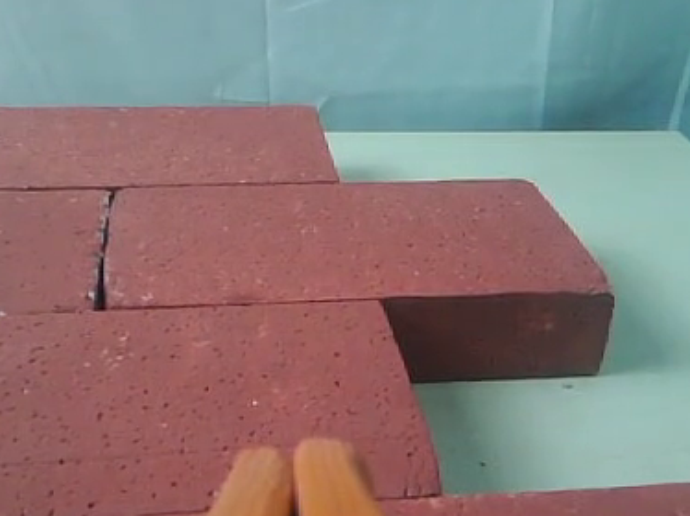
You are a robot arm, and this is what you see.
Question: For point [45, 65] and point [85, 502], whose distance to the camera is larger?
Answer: Point [45, 65] lies farther out.

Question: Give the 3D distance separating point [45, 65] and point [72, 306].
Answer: It comes to 13.9 in.

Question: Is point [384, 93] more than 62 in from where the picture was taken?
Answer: No.

